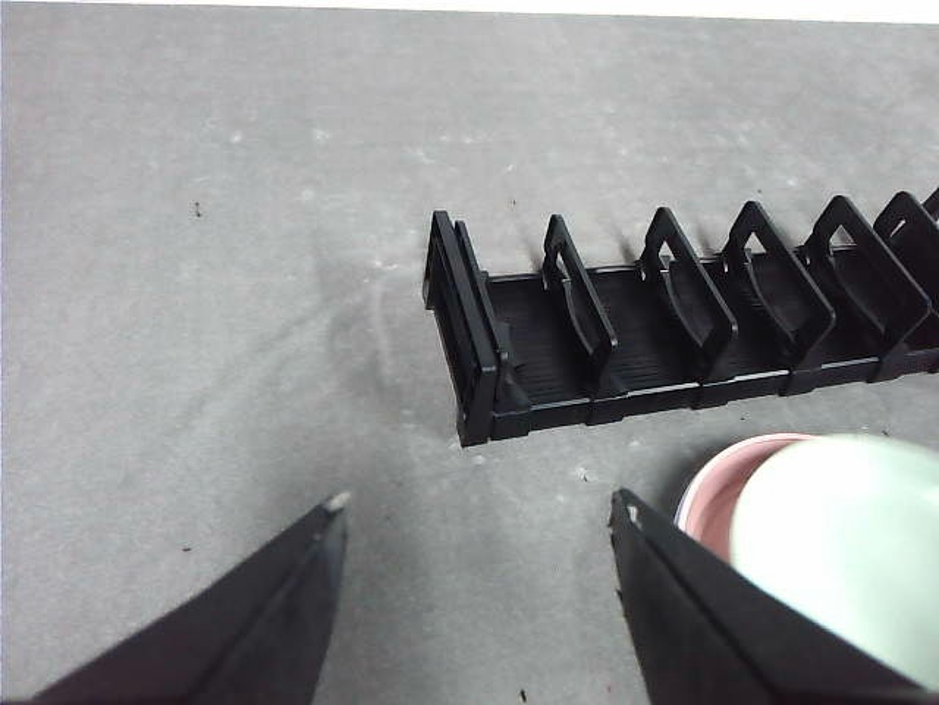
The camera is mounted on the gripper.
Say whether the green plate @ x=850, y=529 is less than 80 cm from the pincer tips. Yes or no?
yes
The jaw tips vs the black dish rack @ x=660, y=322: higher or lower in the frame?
lower
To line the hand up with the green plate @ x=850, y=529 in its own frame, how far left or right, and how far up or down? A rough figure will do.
right by 8 in; down by 6 in
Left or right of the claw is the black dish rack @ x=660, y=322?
right
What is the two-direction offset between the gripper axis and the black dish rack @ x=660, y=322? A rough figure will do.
right by 5 in; down by 3 in
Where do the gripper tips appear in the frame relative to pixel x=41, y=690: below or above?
above
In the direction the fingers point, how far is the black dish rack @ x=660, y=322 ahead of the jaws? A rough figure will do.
13 in
